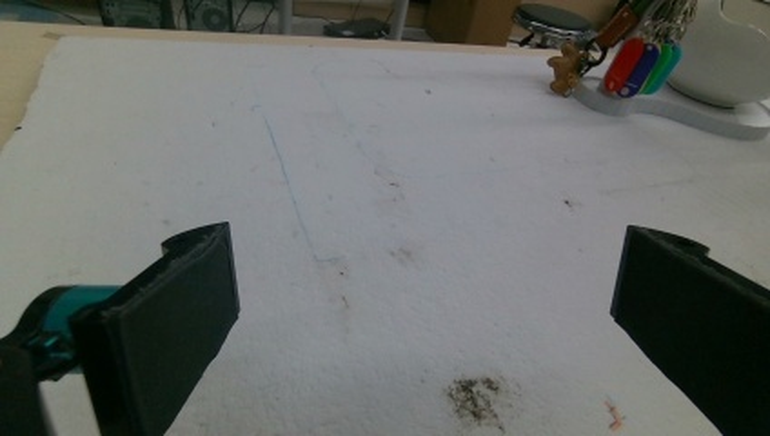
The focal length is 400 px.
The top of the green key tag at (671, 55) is 2.7 inches above the tabletop.
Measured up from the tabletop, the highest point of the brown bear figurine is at 1.5 inches.
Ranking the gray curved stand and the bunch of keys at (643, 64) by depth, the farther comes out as the gray curved stand.
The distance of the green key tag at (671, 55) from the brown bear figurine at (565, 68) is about 3.3 inches.
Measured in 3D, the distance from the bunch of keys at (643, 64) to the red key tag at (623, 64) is 0.6 inches.
